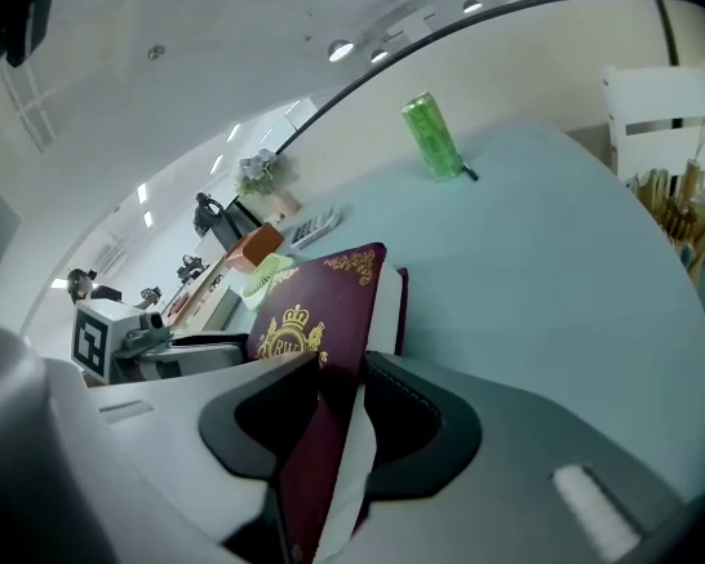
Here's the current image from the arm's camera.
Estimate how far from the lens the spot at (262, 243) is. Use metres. I'd say 0.568 m.
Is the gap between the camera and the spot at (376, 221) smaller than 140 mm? No
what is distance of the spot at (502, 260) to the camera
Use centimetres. 16.4 cm.
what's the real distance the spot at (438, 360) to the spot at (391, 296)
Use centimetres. About 7.8 cm apart.
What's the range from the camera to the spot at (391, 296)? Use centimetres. It's roughly 12.4 cm from the lens.
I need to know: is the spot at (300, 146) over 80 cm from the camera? No
